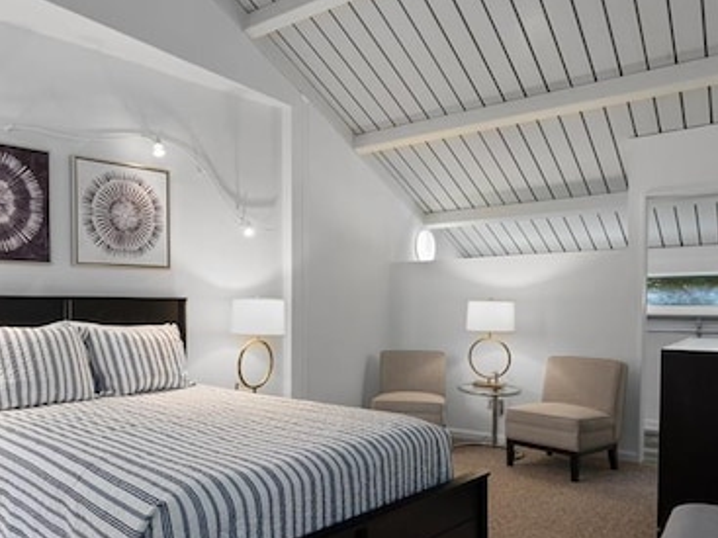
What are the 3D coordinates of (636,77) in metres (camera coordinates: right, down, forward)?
(1.83, -1.27, 4.59)

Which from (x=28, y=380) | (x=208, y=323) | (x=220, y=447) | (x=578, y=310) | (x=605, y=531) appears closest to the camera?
(x=220, y=447)

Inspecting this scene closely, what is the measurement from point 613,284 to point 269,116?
117 inches

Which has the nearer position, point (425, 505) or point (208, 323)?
point (425, 505)

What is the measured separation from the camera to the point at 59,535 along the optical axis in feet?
5.72

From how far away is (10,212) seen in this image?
333 centimetres

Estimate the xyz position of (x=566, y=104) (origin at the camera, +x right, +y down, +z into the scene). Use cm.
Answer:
(145, -116, 481)

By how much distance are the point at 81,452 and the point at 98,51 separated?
276 centimetres

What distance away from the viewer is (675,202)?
568 centimetres

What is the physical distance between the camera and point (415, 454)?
2461mm

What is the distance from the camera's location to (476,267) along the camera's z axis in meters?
5.77

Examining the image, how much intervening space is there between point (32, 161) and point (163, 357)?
1.34 m

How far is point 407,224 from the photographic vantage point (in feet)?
21.7

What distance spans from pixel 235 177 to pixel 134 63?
1.08 meters

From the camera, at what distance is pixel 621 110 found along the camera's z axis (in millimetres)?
5056

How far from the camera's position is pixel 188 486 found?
1.66m

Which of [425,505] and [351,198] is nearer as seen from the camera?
[425,505]

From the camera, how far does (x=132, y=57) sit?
13.0ft

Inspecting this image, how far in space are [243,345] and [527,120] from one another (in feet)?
8.97

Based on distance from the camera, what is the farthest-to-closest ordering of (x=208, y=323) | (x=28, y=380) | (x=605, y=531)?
(x=208, y=323), (x=605, y=531), (x=28, y=380)

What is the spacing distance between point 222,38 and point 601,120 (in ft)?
9.59

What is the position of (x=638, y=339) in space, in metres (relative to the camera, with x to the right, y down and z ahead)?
(2.06, 0.54, 5.01)

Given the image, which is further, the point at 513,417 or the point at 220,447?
the point at 513,417
